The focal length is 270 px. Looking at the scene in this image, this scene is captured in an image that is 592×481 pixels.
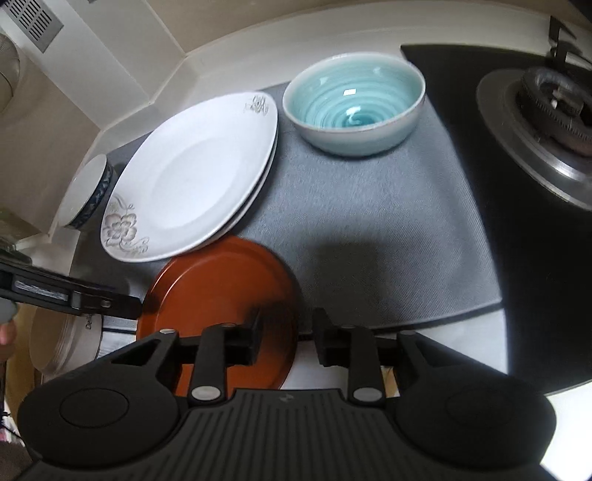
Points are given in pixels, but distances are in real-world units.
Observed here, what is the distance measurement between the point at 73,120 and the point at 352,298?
521 millimetres

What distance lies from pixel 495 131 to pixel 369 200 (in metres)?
0.152

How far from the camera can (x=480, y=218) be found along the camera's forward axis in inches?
6.47

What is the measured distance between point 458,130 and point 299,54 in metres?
0.280

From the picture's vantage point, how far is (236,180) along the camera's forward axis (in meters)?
0.251

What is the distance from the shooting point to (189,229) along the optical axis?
0.243m

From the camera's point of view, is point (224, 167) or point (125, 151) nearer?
point (224, 167)

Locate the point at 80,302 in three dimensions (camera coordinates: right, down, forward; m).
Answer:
(-0.146, 0.038, 0.150)

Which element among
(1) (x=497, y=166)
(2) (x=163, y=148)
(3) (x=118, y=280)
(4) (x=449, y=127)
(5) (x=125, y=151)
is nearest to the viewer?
(1) (x=497, y=166)

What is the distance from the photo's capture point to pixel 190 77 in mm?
418

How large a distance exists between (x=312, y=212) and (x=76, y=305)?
19.5 cm

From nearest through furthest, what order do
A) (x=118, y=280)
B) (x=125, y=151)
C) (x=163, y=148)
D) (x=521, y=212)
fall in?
(x=521, y=212) < (x=118, y=280) < (x=163, y=148) < (x=125, y=151)

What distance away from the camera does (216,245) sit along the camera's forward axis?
200 mm

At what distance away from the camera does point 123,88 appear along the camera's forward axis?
322mm

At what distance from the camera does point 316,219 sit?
0.214 metres

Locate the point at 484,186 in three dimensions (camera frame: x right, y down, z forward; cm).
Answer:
(15.7, -5.0, 17.4)

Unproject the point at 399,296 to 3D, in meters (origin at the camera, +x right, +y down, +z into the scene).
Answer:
(0.073, 0.031, 0.167)

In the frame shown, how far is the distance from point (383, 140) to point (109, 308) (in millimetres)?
247

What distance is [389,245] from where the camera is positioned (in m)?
0.184

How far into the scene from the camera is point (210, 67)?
42.0cm

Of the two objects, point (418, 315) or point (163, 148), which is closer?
point (418, 315)

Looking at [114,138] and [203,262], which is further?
[114,138]

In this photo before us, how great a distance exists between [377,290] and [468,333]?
0.069m
